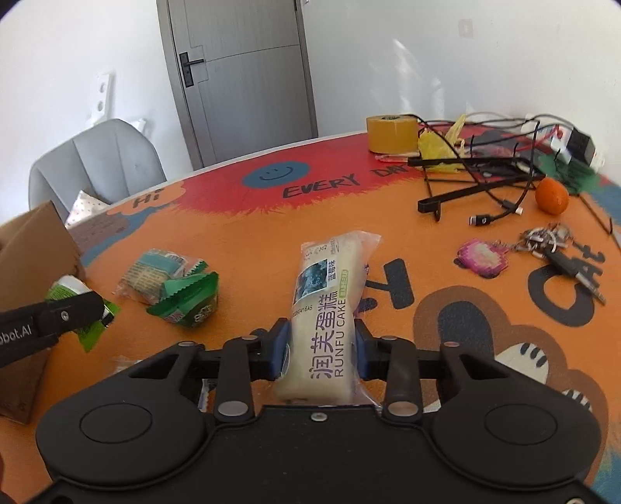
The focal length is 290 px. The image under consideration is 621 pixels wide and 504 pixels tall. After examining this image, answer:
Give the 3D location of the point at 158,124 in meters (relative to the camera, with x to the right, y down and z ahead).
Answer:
(-1.003, -0.821, 1.474)

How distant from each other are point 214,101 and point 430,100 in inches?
52.93

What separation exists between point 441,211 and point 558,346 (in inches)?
6.86

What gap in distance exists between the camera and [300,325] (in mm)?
128

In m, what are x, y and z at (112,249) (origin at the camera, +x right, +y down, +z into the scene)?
(-0.258, -0.008, 0.296)

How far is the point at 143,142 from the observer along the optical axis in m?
0.74

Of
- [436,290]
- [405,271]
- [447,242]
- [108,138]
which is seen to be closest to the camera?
[436,290]

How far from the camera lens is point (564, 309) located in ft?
0.50

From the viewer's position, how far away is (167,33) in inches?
45.69

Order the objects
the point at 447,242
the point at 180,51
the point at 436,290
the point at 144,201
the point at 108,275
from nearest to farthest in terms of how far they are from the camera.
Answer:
the point at 436,290
the point at 447,242
the point at 108,275
the point at 144,201
the point at 180,51

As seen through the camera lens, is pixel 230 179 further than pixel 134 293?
Yes

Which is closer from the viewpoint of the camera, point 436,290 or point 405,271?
point 436,290

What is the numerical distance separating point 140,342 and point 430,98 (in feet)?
3.11

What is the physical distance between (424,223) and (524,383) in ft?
0.70

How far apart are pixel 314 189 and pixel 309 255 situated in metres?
0.18

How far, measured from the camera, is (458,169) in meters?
0.34

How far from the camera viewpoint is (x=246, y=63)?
1465 millimetres

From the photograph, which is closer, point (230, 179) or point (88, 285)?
point (88, 285)

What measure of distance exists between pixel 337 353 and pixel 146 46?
1958 mm

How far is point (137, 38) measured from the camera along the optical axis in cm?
109.9

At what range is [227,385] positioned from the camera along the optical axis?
2.57 inches

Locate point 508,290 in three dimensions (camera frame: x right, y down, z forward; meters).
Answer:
(0.138, 0.025, 0.178)

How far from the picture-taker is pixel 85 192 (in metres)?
0.68
